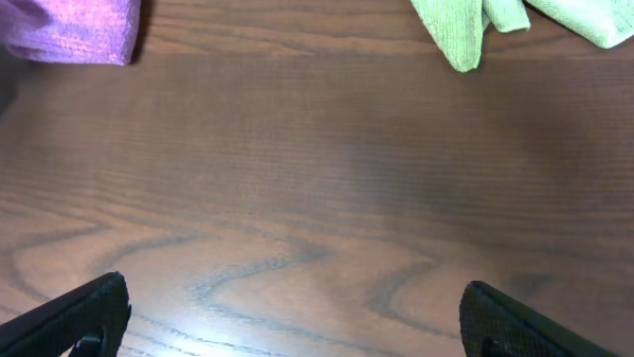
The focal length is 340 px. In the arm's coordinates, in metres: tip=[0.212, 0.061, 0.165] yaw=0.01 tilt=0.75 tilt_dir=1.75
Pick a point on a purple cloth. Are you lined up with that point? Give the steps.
Purple cloth: at (68, 27)
Spot straight below the gripper: (329, 296)
Gap right in the image ≈ -0.243 m
Gap up in the image ≈ 0.245 m
Image right, in the arm's axes = (cos(yaw), sin(yaw)) = (cos(0.01), sin(0.01)) = (1.000, 0.010)
Image up, in the arm's axes = (-sin(yaw), cos(yaw)) = (-0.010, 1.000)
Move = gap right × image right + gap up × image up = -0.243 × (1.000, 0.010) + 0.245 × (-0.010, 1.000) = (-0.245, 0.243) m
New position = tip + move = (0.212, 0.061) + (-0.245, 0.243) = (-0.033, 0.304) m
Distance to move = √((-0.245)² + 0.243²) = 0.345 m
Lined up (within 0.02 m)? 0.345 ≥ 0.02, so no
